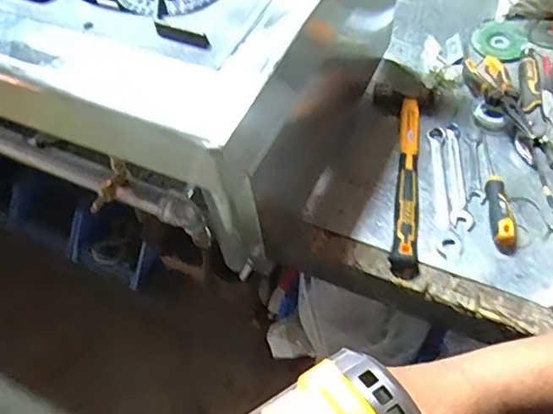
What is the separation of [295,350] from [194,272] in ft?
1.18

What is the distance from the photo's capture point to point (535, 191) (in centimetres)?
73.0

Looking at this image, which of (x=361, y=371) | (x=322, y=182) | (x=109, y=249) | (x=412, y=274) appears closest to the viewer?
(x=361, y=371)

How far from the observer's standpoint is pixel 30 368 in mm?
1394

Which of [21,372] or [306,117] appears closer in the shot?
[306,117]

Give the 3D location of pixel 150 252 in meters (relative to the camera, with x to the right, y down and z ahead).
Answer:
(-0.298, 0.106, 1.284)

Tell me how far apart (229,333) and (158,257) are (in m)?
0.25

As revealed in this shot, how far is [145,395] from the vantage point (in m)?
1.37

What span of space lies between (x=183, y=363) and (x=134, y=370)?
0.13m

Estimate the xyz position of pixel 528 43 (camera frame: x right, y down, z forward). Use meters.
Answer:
(0.407, -0.264, 0.881)

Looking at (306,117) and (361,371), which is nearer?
(361,371)

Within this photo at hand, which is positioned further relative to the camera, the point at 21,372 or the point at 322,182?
the point at 21,372

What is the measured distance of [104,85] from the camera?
1.560 feet

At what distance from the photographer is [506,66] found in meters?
0.84

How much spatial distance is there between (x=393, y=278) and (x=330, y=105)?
0.943 feet

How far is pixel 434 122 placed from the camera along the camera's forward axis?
0.80 meters

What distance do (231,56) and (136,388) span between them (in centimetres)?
111.2

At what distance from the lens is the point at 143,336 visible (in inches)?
53.50

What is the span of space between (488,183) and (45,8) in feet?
1.87

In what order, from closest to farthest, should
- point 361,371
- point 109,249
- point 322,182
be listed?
point 361,371 < point 322,182 < point 109,249

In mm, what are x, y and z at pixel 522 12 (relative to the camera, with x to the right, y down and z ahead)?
(418, -331, 926)

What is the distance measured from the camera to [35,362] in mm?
1385

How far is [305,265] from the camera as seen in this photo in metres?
0.74
